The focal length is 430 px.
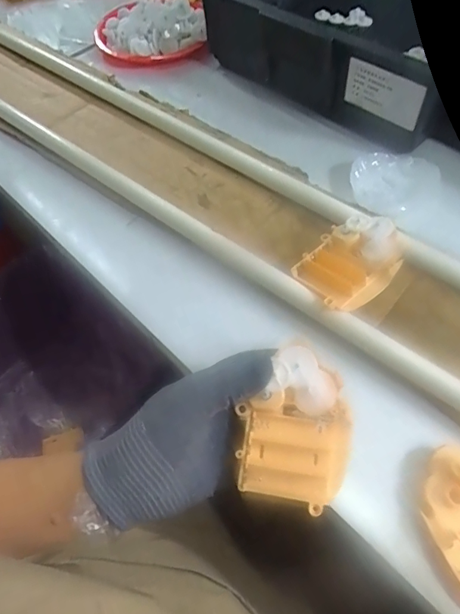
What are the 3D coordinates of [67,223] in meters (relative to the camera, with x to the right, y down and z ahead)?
(-0.287, -0.148, 0.756)

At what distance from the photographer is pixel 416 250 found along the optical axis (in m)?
0.37

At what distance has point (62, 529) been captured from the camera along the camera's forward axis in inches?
10.13

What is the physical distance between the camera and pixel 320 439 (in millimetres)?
283

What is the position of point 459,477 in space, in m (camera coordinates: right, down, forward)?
(0.152, 0.113, 0.285)

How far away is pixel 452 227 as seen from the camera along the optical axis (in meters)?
0.44

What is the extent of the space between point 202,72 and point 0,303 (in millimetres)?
588

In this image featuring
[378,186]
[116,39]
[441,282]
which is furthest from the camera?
[116,39]

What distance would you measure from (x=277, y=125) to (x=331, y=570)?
1.721 feet

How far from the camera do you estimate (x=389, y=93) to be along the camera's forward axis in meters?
0.44

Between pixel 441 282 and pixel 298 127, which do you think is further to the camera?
pixel 298 127

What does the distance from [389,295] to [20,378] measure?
856 millimetres

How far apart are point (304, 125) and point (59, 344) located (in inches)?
27.13

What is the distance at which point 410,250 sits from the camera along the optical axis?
1.225ft

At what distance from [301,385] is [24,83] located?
0.64 m

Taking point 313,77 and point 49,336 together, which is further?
point 49,336

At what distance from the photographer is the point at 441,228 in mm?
437

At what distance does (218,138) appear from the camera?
0.50 metres

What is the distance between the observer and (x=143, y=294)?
885 millimetres

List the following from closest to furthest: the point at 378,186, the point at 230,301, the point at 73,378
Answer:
the point at 378,186
the point at 230,301
the point at 73,378

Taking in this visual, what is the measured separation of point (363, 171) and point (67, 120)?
15.06 inches

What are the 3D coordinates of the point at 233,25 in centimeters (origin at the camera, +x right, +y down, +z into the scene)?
(0.4, -35.1, 53.4)

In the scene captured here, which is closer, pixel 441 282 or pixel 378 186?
pixel 441 282
